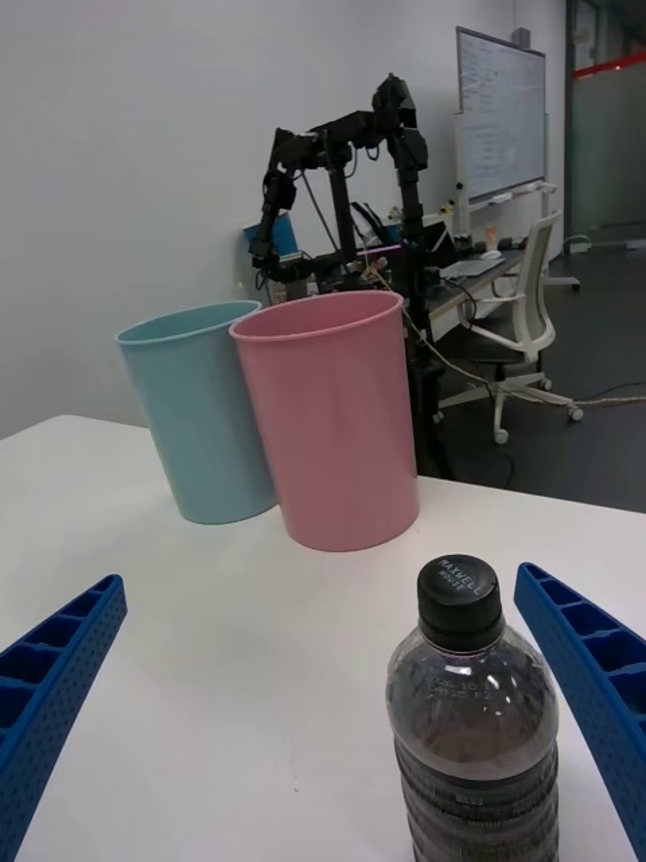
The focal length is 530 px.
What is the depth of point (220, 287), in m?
2.077
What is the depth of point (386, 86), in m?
0.873
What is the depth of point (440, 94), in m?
3.279
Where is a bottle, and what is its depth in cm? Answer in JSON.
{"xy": [474, 725], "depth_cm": 18.9}
